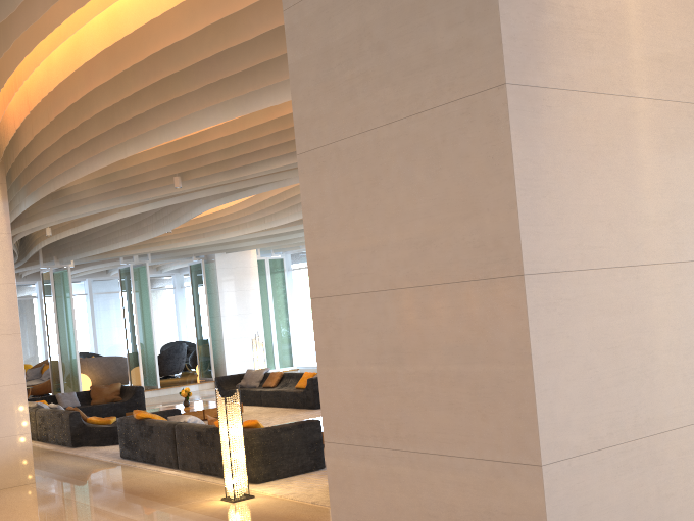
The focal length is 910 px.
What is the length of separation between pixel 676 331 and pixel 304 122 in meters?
1.74

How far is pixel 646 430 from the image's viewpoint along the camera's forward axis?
3.24m

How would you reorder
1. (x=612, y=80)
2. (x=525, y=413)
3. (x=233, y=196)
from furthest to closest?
(x=233, y=196) → (x=612, y=80) → (x=525, y=413)

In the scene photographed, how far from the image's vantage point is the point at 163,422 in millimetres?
11433

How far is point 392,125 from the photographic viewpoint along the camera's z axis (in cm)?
343

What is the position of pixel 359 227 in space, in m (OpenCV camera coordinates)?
(0.05, -0.13, 3.62)

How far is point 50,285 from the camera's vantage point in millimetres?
21770

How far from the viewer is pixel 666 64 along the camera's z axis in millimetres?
3511

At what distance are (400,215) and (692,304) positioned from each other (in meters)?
1.19

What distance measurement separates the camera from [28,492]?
1062cm

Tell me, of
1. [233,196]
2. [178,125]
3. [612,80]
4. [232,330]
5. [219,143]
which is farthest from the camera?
[232,330]

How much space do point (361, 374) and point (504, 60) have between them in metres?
1.38

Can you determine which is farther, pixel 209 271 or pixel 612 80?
pixel 209 271

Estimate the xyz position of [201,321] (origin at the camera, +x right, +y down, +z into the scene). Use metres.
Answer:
(-3.89, 1.63, 24.31)

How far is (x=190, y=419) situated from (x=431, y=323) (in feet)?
28.3

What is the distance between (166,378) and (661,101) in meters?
24.4

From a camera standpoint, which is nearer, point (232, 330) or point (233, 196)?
point (233, 196)

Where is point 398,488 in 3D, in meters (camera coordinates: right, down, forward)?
(0.20, 0.89, 3.50)

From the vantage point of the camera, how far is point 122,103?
27.1 feet

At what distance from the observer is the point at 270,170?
10.9 m

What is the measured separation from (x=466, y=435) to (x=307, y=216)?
1.25 meters

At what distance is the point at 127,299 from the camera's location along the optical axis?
23251 mm

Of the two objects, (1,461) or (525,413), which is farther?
(1,461)
